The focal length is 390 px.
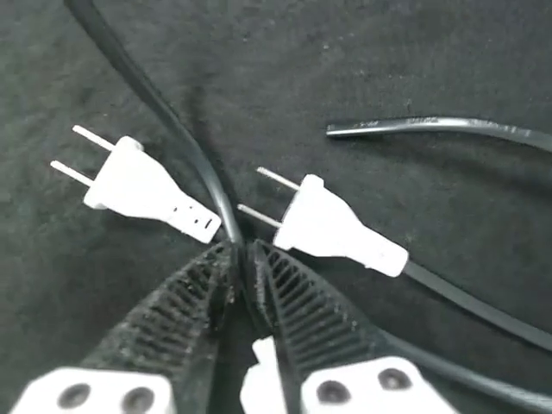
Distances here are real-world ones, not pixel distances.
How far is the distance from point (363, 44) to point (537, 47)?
0.06 m

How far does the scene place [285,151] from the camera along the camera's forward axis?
0.415 feet

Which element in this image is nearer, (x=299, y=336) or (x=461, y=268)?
(x=299, y=336)

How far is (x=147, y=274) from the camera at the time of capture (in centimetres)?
12.8

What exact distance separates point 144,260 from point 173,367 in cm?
5.4

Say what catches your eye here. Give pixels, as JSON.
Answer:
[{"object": "black cord", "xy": [165, 121]}]

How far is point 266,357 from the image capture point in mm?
125

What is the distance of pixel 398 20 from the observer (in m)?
0.13

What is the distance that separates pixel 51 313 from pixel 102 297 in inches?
0.70

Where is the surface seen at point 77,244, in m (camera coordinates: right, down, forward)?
(-0.063, 0.014, 0.129)

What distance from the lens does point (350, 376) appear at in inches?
3.04

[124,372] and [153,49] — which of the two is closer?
[124,372]

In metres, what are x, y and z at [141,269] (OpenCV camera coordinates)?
(-0.042, 0.022, 0.128)

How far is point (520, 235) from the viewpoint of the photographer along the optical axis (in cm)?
12.4

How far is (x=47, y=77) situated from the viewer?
12.9cm

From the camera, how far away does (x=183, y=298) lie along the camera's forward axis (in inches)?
3.91

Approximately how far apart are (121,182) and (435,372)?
11.3cm
